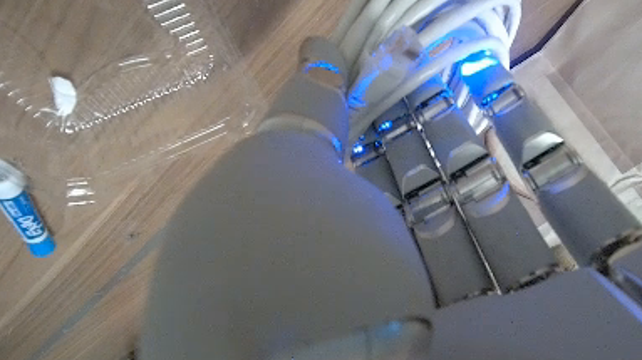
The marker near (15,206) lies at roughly 30 centimeters from the camera.
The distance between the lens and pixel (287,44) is 29 centimeters.
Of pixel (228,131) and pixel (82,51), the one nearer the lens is pixel (82,51).
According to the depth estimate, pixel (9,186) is 29 centimeters from the camera.
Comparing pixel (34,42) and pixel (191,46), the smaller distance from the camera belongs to pixel (34,42).
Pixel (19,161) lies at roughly 29 centimeters from the camera.
